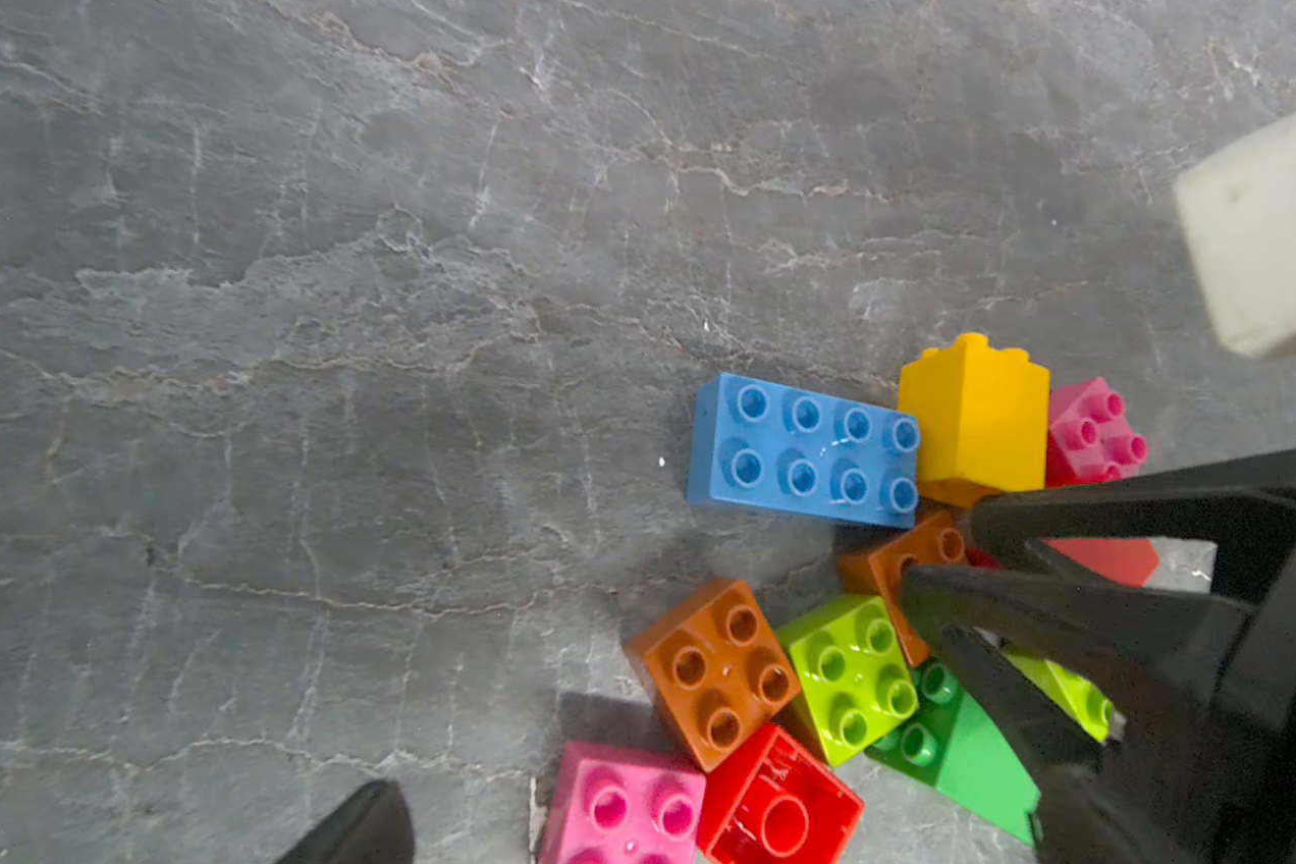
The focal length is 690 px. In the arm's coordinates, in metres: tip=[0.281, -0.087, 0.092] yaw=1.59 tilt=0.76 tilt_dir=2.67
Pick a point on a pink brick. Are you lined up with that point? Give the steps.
Pink brick: pixel (616, 855)
Going straight down, the gripper lands at: (577, 705)
Gap right in the image ~ 0.005 m
Gap up in the image ~ -0.027 m
Image right, in the arm's axes = (cos(yaw), sin(yaw)) = (cos(1.59), sin(1.59)) = (-0.019, 1.000)
Image up, in the arm's axes = (-sin(yaw), cos(yaw)) = (-1.000, -0.019)
Move = gap right * image right + gap up * image up = 0.005 * (-0.019, 1.000) + (-0.027) * (-1.000, -0.019) = (0.027, 0.006) m
Target = tip + move = (0.281, -0.087) + (0.027, 0.006) = (0.308, -0.081) m
Distance to move = sqrt(0.027**2 + 0.006**2) = 0.028 m
Lined up (within 0.02 m)? 0.028 >= 0.02, so no
